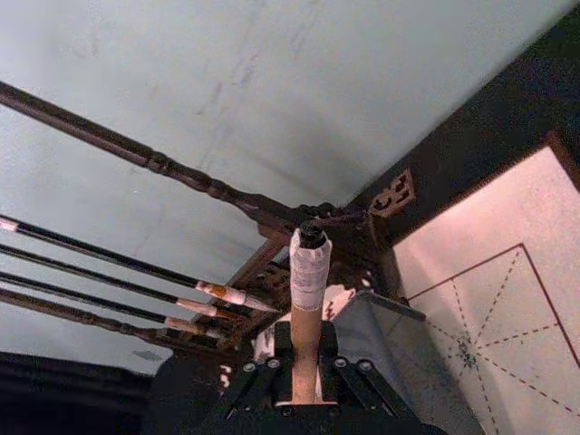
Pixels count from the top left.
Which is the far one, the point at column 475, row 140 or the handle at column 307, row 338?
The more distant is the point at column 475, row 140.
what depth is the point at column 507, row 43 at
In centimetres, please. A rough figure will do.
Roughly 27 centimetres.
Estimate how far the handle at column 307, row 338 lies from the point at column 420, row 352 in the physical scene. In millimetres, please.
That's roughly 101 millimetres.
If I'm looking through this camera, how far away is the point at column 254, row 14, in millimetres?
Looks like 258 millimetres.
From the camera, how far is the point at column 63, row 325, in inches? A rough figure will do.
It's 29 inches away.
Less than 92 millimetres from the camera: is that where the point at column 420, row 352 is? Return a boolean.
False
